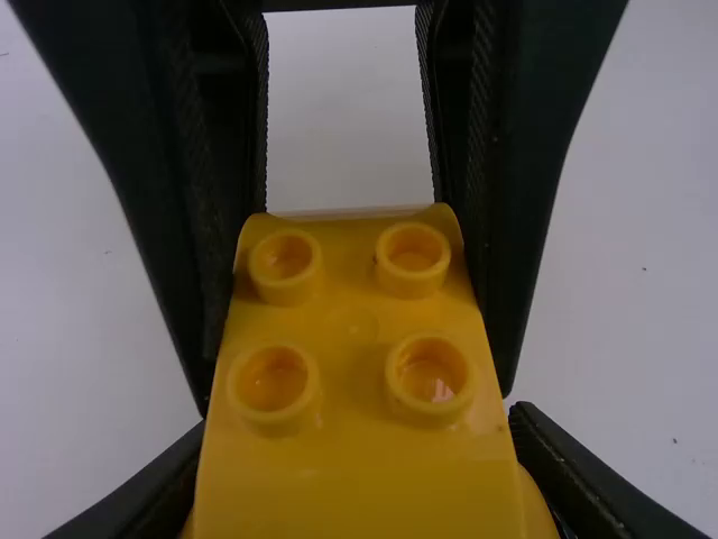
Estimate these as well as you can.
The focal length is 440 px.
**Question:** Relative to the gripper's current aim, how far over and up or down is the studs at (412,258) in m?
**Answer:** You'd go 0.005 meters right and 0.049 meters up.

